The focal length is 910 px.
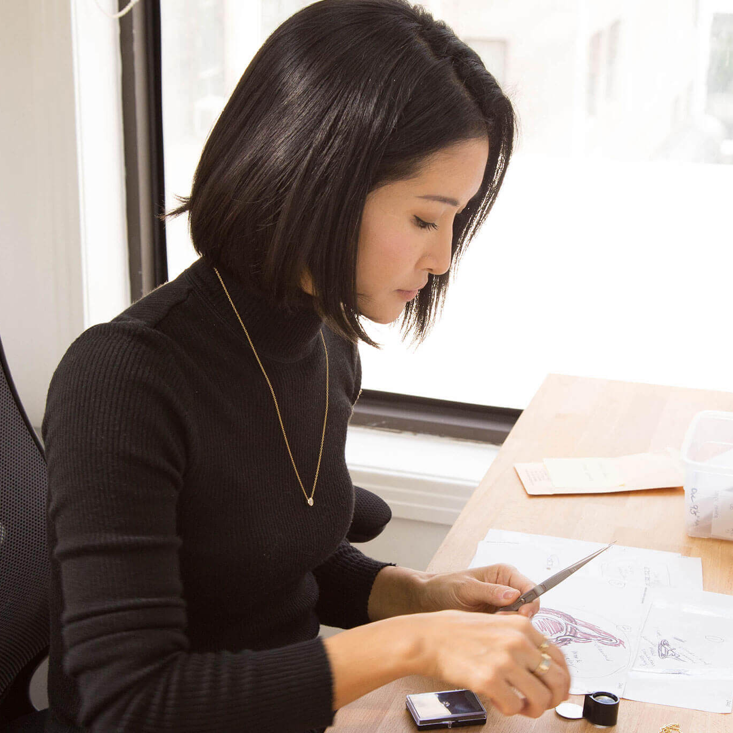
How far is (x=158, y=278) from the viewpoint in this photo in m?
2.11

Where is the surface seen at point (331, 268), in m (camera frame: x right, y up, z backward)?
(-0.04, 0.10, -0.92)

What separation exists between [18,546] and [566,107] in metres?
1.31

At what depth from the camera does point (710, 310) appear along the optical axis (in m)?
1.83

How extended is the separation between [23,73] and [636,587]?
1522 mm

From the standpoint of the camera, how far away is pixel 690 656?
3.07ft

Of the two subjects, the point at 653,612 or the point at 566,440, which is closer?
the point at 653,612

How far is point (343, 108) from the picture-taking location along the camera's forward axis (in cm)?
87

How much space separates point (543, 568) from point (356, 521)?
273 mm

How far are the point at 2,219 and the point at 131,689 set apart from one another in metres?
1.41

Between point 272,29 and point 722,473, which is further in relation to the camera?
point 272,29

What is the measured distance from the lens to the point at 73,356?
846mm

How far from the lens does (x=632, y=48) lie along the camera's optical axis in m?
1.74

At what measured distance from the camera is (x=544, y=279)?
1.91 metres

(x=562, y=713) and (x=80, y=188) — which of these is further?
(x=80, y=188)

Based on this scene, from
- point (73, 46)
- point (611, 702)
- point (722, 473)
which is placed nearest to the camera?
point (611, 702)

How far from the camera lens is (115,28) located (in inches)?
75.8

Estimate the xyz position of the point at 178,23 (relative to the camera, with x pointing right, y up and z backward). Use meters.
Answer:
(-0.41, 0.75, -1.97)

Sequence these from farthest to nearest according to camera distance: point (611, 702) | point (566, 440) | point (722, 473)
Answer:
point (566, 440) > point (722, 473) > point (611, 702)

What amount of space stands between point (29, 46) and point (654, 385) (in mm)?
1407

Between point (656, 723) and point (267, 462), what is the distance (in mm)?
469

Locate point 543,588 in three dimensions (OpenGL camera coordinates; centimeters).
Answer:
(18, -22, -91)

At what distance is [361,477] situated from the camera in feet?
6.36
